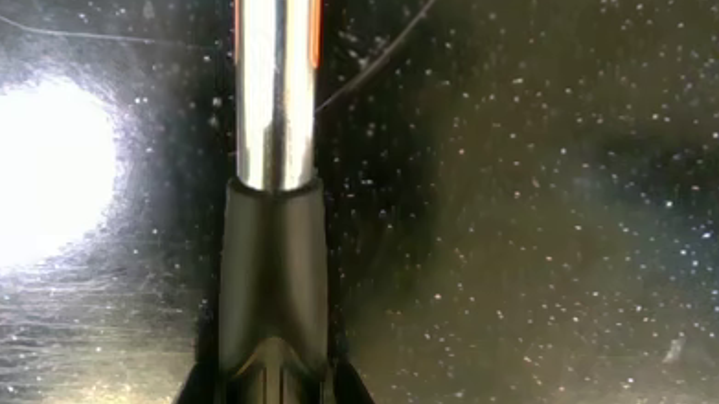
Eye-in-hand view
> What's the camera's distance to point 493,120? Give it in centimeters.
10.1 cm, roughly.
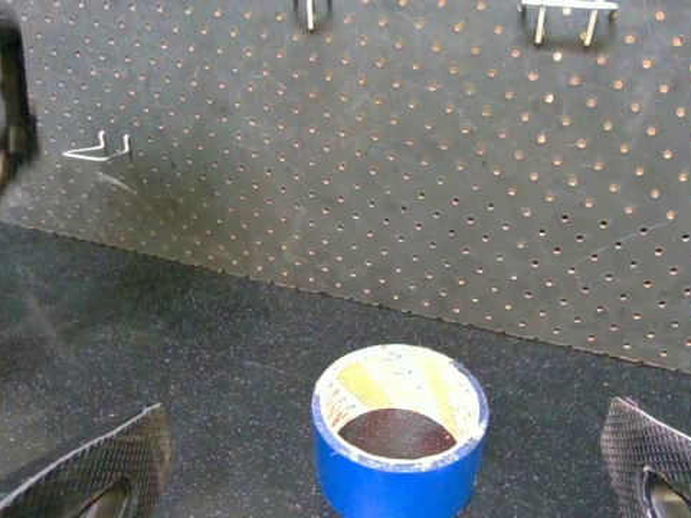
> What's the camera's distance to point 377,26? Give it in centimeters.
31.8 cm, roughly.
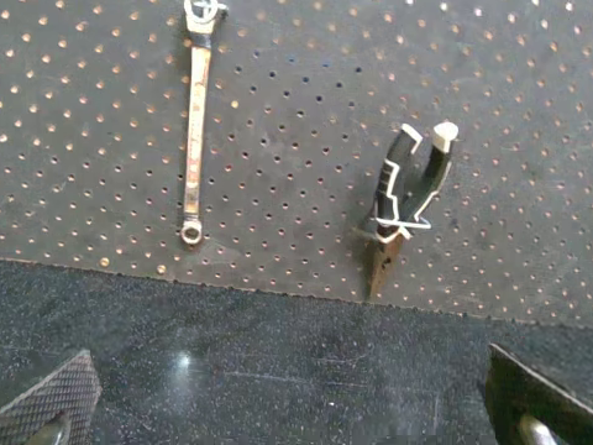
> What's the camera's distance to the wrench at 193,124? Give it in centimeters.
31.0 cm, roughly.
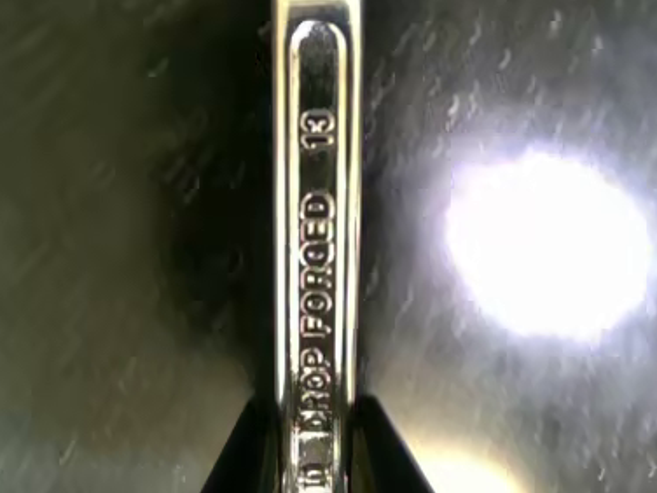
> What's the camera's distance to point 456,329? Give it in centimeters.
9.8 cm, roughly.
